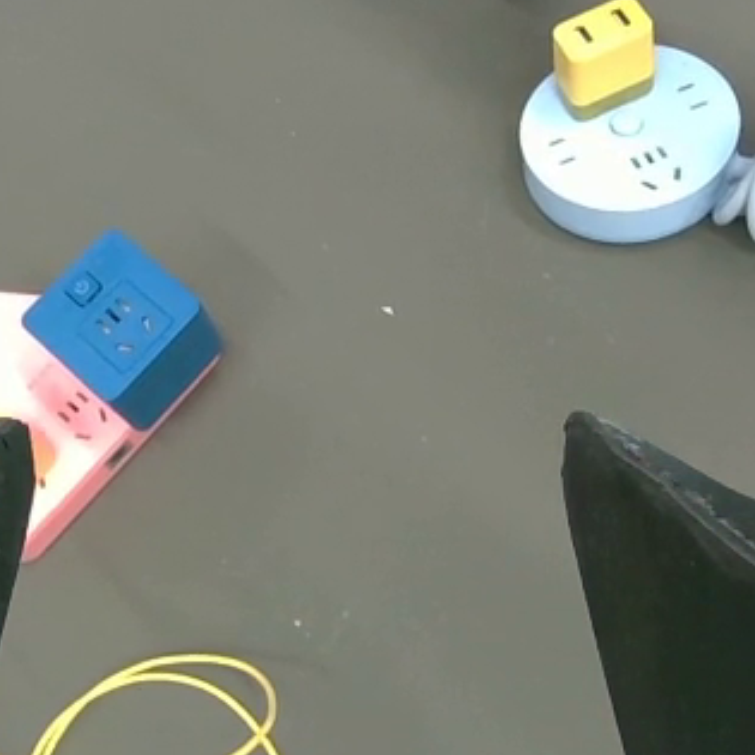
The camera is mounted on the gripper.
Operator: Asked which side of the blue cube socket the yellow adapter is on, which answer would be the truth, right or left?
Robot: Right
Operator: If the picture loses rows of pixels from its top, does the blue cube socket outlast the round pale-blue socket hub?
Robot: Yes
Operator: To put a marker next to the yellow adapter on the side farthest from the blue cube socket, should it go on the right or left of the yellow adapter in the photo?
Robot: Right
